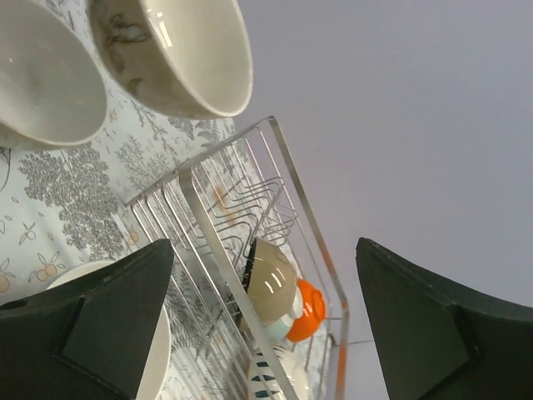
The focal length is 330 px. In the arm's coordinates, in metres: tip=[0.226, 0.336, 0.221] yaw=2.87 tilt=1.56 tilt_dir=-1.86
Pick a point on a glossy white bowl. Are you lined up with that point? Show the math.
Glossy white bowl: at (52, 91)
Where the gripper would land if lowered straight down: (8, 319)
Error right in the picture ~ -0.064 m (as if seen from straight overhead; perspective puts the point's pixel right of the landing spot)
Error up in the picture ~ 0.173 m
Picture right, in the arm's axes = (cos(yaw), sin(yaw)) = (cos(2.87), sin(2.87)) = (-0.963, 0.268)
Picture up, in the arm's axes = (-sin(yaw), cos(yaw)) = (-0.268, -0.963)
Move = error right * picture right + error up * picture up = -0.064 * (-0.963, 0.268) + 0.173 * (-0.268, -0.963) = (0.015, -0.184) m
Goal = tip + move = (0.226, 0.336) + (0.015, -0.184) = (0.241, 0.152) m
Length of the move = sqrt(0.015**2 + (-0.184)**2) = 0.185 m
Lined up (within 0.02 m)? 0.185 >= 0.02, so no
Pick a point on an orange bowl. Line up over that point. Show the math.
Orange bowl: at (306, 325)
Where the gripper would land if lowered straight down: (8, 319)
Error right in the picture ~ 0.404 m
Error up in the picture ~ 0.106 m
Picture right, in the arm's axes = (cos(yaw), sin(yaw)) = (cos(2.87), sin(2.87)) = (-0.963, 0.268)
Picture up, in the arm's axes = (-sin(yaw), cos(yaw)) = (-0.268, -0.963)
Move = error right * picture right + error up * picture up = 0.404 * (-0.963, 0.268) + 0.106 * (-0.268, -0.963) = (-0.417, 0.006) m
Goal = tip + move = (0.226, 0.336) + (-0.417, 0.006) = (-0.191, 0.342) m
Length of the move = sqrt((-0.417)**2 + 0.006**2) = 0.417 m
Lined up already (within 0.02 m)? 0.417 >= 0.02, so no
